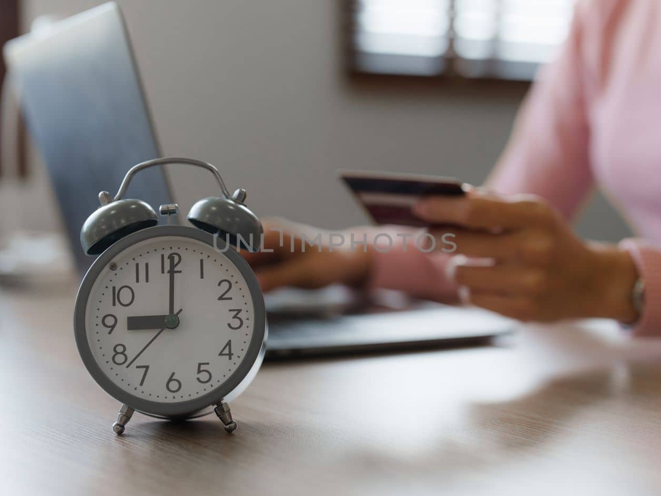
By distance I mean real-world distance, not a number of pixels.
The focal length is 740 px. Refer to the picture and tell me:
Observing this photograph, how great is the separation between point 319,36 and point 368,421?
1769 mm

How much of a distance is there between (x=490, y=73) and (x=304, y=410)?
2049mm

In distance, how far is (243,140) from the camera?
1838 millimetres

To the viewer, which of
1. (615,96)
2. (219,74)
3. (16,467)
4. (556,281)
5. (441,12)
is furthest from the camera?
(441,12)

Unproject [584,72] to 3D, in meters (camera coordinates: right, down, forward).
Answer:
(0.46, -0.32, 1.32)

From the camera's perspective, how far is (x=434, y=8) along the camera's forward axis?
90.2 inches

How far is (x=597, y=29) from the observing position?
50.2 inches

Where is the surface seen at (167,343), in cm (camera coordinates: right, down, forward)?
(-10, 6, 44)

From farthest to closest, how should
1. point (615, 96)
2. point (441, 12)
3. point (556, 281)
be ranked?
point (441, 12), point (615, 96), point (556, 281)

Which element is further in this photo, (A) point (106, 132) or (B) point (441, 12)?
(B) point (441, 12)

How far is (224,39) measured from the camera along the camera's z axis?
76.7 inches

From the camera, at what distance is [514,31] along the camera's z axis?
2.41 m

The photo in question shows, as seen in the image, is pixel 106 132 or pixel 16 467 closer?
pixel 16 467

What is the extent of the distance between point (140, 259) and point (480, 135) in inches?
80.4

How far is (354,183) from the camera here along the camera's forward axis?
66cm

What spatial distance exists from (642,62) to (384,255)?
52 cm

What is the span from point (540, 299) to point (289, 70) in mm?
1445

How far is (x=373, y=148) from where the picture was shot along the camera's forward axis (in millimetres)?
2202

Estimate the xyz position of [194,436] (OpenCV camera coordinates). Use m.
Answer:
(-0.08, 0.11, 0.44)

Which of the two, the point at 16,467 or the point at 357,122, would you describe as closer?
the point at 16,467

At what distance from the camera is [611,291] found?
31.0 inches

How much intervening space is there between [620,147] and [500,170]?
0.96 ft

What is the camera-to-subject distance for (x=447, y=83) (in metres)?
2.31
